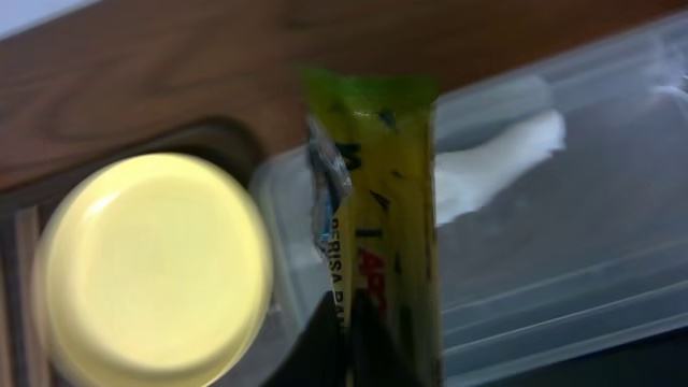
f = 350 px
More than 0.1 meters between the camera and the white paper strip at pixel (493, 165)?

yes

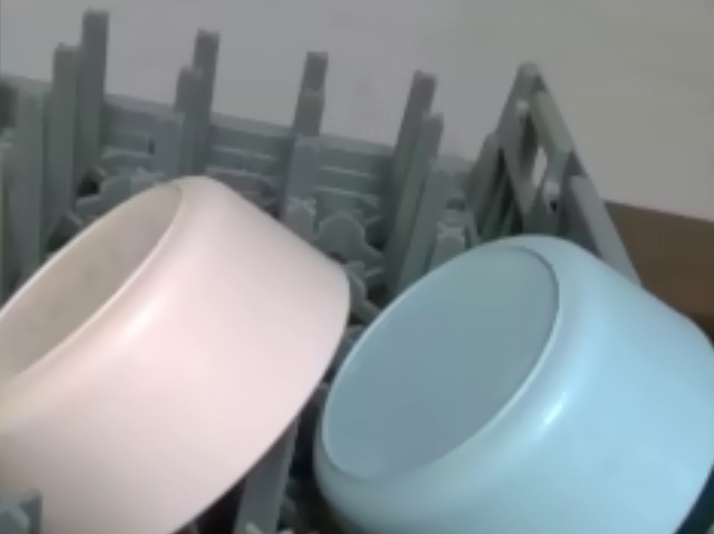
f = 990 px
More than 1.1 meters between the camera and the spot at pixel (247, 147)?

no

